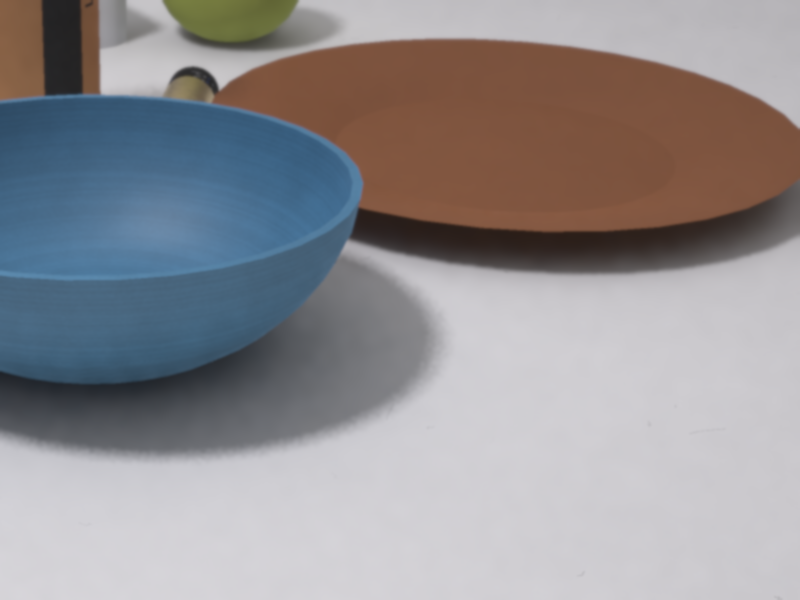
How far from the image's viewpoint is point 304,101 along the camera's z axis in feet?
2.400

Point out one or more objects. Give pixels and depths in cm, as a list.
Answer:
- plate (530,132): 73.0 cm

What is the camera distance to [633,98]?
0.761 meters

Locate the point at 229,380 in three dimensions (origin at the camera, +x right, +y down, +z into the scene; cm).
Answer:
(-4.9, 2.3, 52.1)

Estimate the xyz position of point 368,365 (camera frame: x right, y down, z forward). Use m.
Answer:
(-0.009, 0.019, 0.535)

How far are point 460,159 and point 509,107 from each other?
0.073 metres

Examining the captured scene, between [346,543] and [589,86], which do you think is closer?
[346,543]

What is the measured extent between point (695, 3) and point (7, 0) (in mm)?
436

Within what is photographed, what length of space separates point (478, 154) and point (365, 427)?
0.744 ft

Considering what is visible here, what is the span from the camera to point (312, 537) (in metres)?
0.445

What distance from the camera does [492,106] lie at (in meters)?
0.760

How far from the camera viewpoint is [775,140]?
2.303 feet

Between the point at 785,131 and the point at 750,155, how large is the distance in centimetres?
2.7

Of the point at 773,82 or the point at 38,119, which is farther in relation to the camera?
the point at 773,82

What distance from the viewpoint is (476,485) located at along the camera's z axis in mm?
472

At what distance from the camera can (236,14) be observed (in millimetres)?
813

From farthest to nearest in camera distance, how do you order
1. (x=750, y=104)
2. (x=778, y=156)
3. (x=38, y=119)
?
1. (x=750, y=104)
2. (x=778, y=156)
3. (x=38, y=119)

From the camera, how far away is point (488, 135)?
0.724 meters
